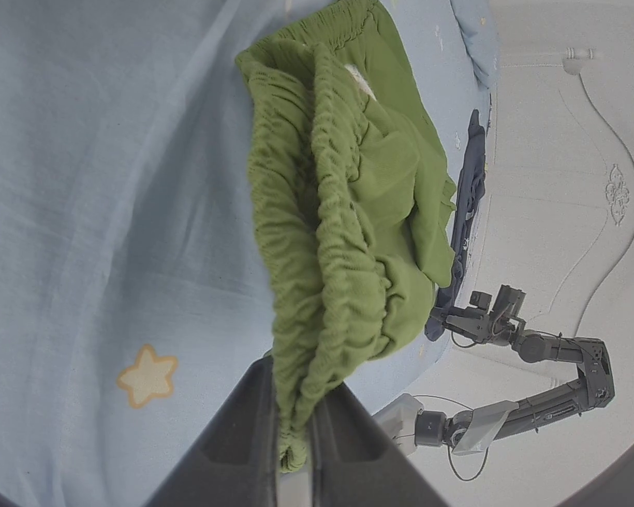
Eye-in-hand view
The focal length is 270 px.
**Question:** The spot at (x=504, y=86) and the spot at (x=218, y=243): which of them is farther from the lens?
**Answer:** I'd go with the spot at (x=504, y=86).

**Question:** Which object, the spot at (x=166, y=200) or the spot at (x=403, y=57), has more distance to the camera?
**Answer:** The spot at (x=403, y=57), by depth.

**Question:** camera to the spot at (x=72, y=372) longer than camera to the spot at (x=475, y=170)?
**Answer:** no

**Question:** Distance of the spot at (x=496, y=59) from the lens?
**Answer:** The camera is 685 millimeters from the spot at (x=496, y=59).

**Question:** Straight-line distance, the spot at (x=475, y=170) to the spot at (x=72, y=372)?
**Answer:** Roughly 945 millimeters.

